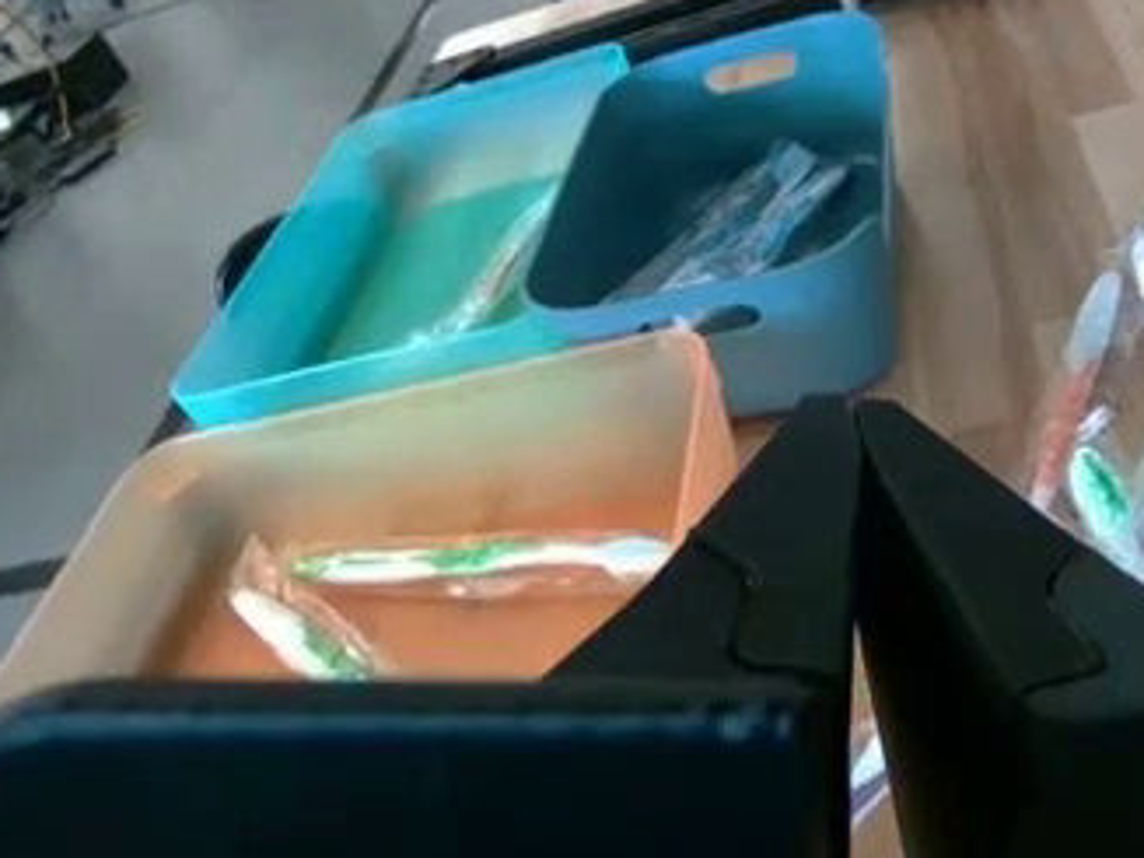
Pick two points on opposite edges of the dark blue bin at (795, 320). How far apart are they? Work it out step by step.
Real size ≈ 15.5 cm
Edges: (552, 221), (891, 212)
Apparent size = √((891 - 552)² + (221 - 212)²) = 339 px
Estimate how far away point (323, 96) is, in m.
3.647
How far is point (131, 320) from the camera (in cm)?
284.0
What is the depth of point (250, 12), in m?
4.768
